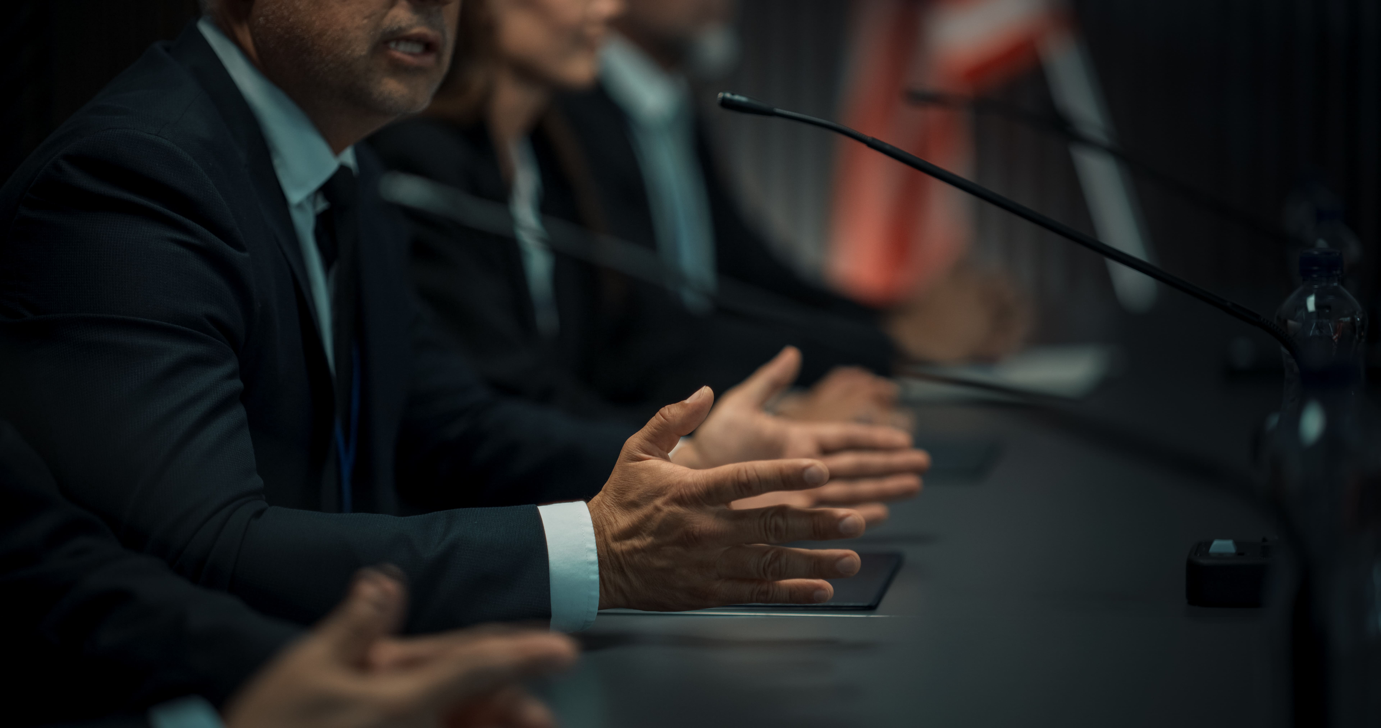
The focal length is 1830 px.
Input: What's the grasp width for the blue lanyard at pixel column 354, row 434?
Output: Just about 15 millimetres.
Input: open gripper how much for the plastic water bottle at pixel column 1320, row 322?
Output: 62 millimetres, roughly.
